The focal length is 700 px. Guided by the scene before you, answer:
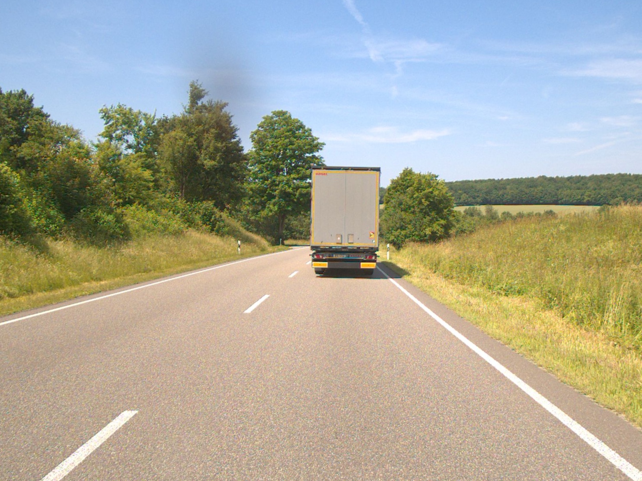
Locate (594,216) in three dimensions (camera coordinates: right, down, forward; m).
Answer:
(10.55, -0.89, 26.51)

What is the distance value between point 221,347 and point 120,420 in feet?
12.1

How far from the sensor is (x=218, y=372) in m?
7.87

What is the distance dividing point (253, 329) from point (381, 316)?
10.4 feet

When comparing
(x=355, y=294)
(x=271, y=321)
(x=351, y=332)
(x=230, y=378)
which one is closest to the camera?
(x=230, y=378)

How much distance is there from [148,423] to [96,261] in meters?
22.2

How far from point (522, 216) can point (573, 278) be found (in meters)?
24.7

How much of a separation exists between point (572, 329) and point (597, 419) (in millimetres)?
6631

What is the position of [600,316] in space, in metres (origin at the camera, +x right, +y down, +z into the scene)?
(4.77, 1.24, 11.72)

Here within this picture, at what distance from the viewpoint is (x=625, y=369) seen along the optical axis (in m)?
7.83

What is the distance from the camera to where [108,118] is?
60486mm

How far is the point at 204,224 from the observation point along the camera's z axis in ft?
206

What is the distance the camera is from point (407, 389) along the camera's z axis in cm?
710

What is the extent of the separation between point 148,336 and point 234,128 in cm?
6187

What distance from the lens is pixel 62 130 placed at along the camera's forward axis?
47.6 meters

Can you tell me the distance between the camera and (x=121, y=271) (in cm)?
2600

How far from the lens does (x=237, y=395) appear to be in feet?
22.4

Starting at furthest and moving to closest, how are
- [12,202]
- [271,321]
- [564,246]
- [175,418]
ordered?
[564,246], [12,202], [271,321], [175,418]

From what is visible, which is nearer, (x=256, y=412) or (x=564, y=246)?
(x=256, y=412)

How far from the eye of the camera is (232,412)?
6116 millimetres

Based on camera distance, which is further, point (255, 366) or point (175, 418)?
point (255, 366)

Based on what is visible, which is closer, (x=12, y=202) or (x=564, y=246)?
(x=12, y=202)

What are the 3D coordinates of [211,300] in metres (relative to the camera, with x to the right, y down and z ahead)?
(-2.55, 1.34, 16.34)
